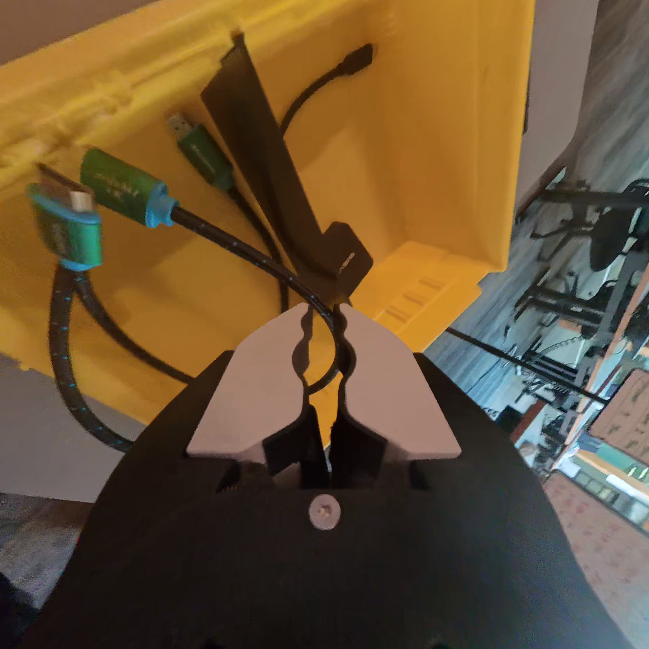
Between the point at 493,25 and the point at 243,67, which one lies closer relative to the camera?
the point at 243,67

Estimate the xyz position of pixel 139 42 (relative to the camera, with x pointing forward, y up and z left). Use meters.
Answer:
(0.079, 0.082, 0.054)

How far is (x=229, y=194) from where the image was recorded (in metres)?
0.185

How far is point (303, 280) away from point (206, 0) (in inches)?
5.45

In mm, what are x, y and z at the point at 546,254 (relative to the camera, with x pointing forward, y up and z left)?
(2508, 643, -2047)

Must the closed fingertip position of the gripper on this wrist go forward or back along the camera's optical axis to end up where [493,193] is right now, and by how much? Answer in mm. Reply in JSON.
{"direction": "forward", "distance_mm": 64}

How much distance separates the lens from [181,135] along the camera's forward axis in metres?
0.156

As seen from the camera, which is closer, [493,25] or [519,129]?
[493,25]

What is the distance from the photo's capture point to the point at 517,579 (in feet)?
0.138

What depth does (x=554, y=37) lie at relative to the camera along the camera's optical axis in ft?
1.020

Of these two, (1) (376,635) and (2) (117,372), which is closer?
(1) (376,635)

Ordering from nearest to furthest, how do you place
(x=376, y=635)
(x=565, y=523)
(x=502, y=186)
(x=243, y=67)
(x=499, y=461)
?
(x=376, y=635) → (x=499, y=461) → (x=243, y=67) → (x=502, y=186) → (x=565, y=523)

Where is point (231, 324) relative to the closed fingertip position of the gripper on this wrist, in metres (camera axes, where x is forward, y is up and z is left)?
(0.081, -0.008, 0.077)

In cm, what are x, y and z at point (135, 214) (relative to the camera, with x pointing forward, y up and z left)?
(10.4, 4.2, 7.3)

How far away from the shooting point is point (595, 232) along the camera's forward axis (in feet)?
6.508

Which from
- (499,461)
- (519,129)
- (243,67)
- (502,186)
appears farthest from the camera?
(502,186)

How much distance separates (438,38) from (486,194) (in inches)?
4.10

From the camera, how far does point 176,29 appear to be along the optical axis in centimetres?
8.3

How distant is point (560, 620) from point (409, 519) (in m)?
0.022

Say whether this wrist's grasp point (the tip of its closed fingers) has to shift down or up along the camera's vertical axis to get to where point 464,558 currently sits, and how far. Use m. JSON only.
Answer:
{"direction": "down", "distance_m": 0.046}

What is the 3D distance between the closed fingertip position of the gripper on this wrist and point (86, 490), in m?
0.243

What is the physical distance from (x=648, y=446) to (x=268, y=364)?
1206 millimetres

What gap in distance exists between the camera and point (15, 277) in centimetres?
13.5

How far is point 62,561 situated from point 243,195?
163.0 centimetres

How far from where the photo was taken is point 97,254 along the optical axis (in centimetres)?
9.8

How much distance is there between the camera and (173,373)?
6.67 inches
